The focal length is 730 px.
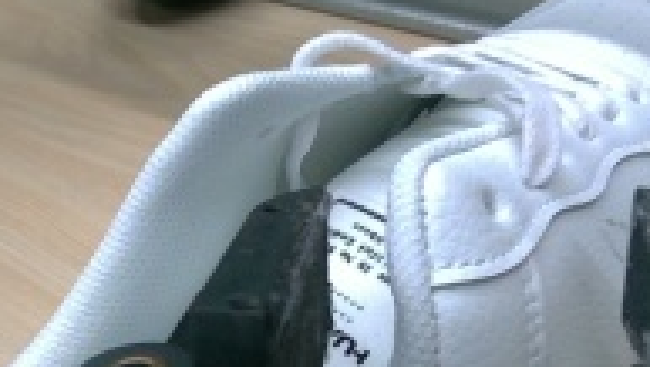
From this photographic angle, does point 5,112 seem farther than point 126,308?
Yes

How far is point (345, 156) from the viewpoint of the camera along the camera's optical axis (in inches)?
6.33

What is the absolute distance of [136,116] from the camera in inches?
13.06

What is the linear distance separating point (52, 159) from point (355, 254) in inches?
8.90

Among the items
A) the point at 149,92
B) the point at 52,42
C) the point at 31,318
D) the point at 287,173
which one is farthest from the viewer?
the point at 52,42

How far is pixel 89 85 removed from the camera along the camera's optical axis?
358mm

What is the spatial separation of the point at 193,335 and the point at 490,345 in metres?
0.048

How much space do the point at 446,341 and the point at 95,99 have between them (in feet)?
0.930

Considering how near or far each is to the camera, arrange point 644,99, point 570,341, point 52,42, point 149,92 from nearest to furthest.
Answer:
1. point 570,341
2. point 644,99
3. point 149,92
4. point 52,42

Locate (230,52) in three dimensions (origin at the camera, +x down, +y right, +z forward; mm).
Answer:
(-62, -43, 356)

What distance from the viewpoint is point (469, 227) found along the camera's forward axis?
0.345ft

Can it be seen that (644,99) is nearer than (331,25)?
Yes

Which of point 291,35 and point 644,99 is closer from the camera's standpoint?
point 644,99

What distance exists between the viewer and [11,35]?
0.412 m

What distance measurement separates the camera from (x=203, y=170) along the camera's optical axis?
134 mm

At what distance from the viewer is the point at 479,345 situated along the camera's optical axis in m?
0.101

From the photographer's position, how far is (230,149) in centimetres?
13.5

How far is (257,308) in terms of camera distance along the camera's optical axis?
0.232ft

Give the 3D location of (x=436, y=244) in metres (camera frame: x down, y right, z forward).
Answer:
(0.009, 0.016, 0.102)

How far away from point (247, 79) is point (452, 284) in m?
0.054

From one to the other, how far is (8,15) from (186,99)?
0.160 m

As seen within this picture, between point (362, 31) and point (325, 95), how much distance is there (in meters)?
0.212

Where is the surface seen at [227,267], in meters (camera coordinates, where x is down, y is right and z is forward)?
(0.009, -0.010, 0.079)
